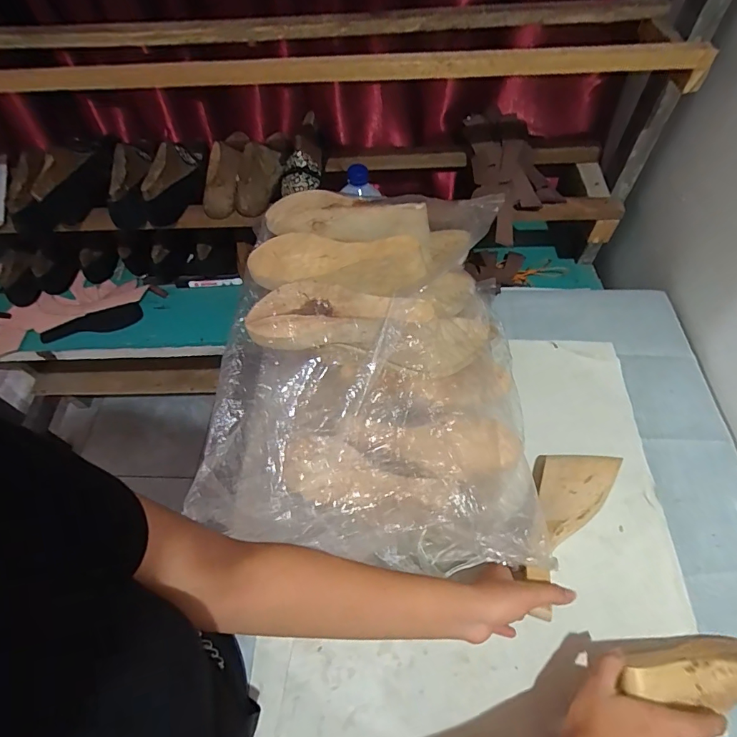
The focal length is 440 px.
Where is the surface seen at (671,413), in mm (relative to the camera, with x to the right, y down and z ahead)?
(444, 67, 635)

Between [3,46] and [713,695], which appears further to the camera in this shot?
[3,46]

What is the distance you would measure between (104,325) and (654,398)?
104.0cm

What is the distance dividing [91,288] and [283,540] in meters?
0.899

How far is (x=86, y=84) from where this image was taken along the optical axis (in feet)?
1.998

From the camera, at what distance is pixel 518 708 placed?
444mm

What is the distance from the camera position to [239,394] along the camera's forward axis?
0.429 metres

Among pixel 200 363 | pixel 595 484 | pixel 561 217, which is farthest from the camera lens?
pixel 200 363

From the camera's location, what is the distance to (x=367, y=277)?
1.708 feet

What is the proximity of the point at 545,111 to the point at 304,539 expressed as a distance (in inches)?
38.57

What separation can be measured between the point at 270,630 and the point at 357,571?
0.083m

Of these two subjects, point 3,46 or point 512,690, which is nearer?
point 512,690

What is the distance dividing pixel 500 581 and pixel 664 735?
0.578ft

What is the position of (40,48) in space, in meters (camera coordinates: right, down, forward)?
(-0.512, -0.499, 0.717)

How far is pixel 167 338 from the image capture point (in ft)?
3.060

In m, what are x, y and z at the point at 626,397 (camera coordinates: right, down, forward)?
(0.385, 0.043, 0.649)

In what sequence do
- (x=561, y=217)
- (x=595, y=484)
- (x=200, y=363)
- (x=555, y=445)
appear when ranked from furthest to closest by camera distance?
1. (x=200, y=363)
2. (x=561, y=217)
3. (x=555, y=445)
4. (x=595, y=484)

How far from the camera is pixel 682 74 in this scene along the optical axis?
25.20 inches

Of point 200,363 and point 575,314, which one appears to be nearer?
point 575,314

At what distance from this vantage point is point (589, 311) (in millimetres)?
733

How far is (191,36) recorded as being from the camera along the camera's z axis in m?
0.724

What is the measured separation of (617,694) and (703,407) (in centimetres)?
43.8

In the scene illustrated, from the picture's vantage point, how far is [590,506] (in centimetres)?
51.8
